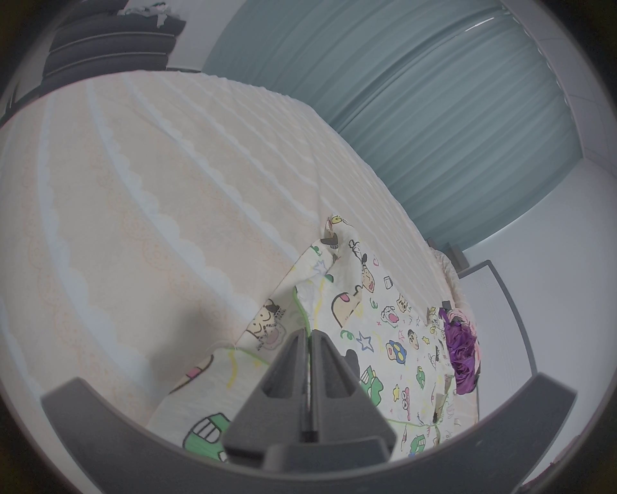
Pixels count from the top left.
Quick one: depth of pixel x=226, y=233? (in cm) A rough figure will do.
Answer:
Maybe 14cm.
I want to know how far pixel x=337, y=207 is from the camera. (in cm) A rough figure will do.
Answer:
The camera is 32cm from pixel x=337, y=207.
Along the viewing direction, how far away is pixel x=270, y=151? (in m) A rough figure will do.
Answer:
It's 0.26m away.
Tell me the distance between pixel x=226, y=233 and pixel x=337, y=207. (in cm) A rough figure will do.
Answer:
Approximately 23cm.
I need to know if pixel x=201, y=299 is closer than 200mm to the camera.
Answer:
Yes
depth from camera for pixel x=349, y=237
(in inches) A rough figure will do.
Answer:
8in.
